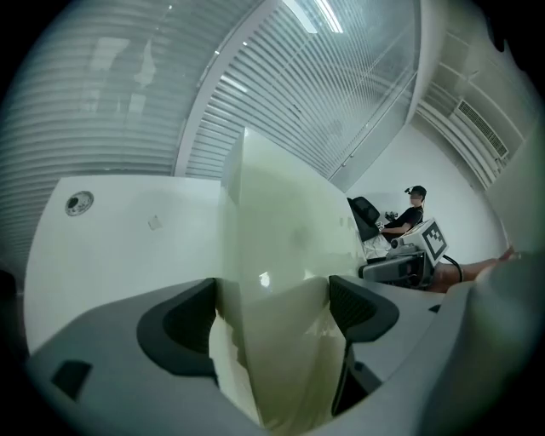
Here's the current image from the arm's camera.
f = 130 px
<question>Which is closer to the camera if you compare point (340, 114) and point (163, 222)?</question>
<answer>Point (163, 222)</answer>
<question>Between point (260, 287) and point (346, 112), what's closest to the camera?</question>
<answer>Point (260, 287)</answer>
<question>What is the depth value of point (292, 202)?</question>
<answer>Around 13cm</answer>
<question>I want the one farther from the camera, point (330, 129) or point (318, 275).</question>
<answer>Point (330, 129)</answer>
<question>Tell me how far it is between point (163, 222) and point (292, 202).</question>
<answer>Around 24cm</answer>
